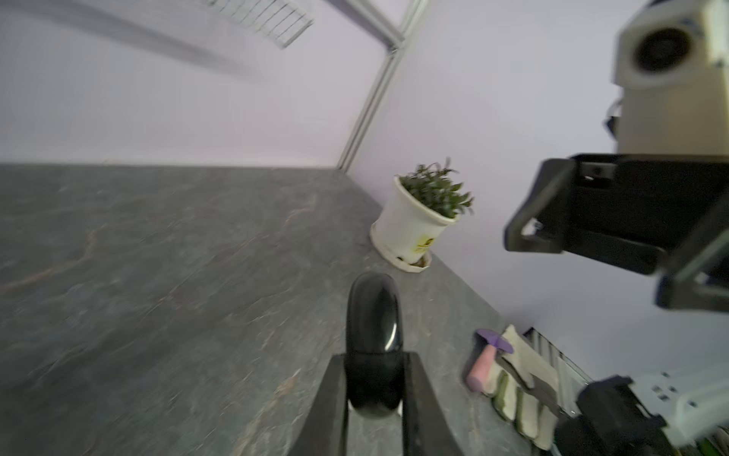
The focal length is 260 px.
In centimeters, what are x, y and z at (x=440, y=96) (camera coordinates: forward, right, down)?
(71.3, 19.8, -33.4)

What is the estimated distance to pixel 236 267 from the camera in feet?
1.197

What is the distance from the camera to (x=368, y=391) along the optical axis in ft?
0.248

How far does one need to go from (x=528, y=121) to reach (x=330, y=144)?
0.539m

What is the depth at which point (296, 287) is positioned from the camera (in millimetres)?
391

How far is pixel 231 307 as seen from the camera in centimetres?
31.7

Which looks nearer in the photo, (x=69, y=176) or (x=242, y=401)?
(x=242, y=401)

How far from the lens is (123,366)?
228 mm

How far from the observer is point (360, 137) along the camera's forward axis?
847 millimetres

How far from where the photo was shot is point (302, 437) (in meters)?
0.056

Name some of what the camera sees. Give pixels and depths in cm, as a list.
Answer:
- case [372, 335]: 8.2 cm

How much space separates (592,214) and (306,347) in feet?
1.047

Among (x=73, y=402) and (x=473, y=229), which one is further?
(x=473, y=229)

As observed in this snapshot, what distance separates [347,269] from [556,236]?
351mm

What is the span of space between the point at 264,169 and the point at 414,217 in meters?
0.367

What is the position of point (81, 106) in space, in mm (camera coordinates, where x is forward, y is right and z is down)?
(354, -400, -153)

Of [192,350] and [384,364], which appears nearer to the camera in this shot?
[384,364]

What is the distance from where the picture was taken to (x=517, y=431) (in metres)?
0.391
